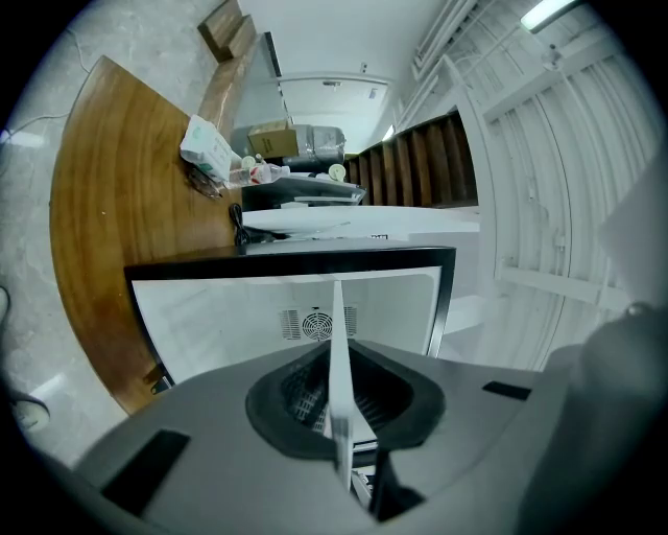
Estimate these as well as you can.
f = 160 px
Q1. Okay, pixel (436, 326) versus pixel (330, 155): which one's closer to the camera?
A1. Pixel (436, 326).

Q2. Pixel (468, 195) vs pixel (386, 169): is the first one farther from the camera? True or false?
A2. False.

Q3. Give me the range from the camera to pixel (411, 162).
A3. 1.98 metres.

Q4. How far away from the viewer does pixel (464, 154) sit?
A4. 1.35 metres.

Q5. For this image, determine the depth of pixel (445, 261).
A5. 0.16 metres.

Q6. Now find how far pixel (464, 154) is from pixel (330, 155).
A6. 1.72 metres.

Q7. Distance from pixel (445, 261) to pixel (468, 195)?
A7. 2.08 metres.

